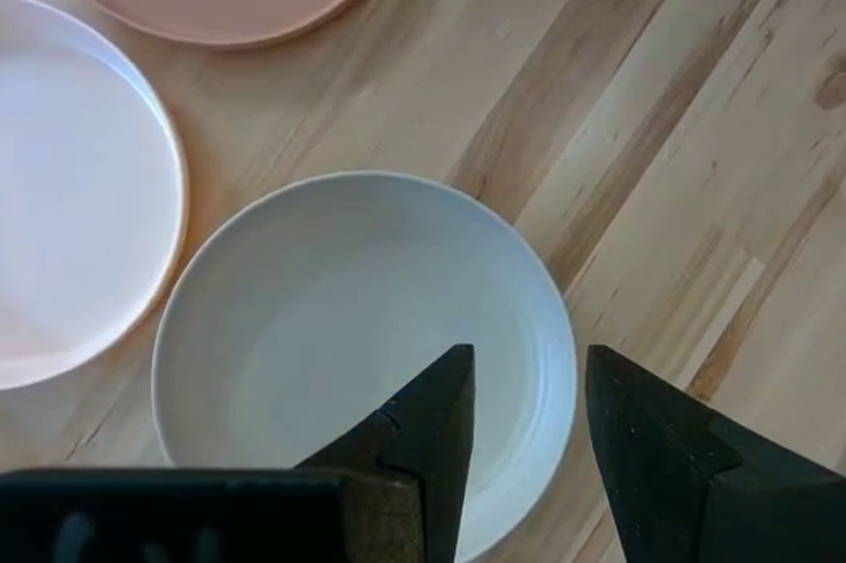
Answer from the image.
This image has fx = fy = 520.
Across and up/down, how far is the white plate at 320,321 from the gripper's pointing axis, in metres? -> 0.100 metres to the left, 0.059 metres down
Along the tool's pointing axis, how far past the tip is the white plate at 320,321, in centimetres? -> 15.2 centimetres
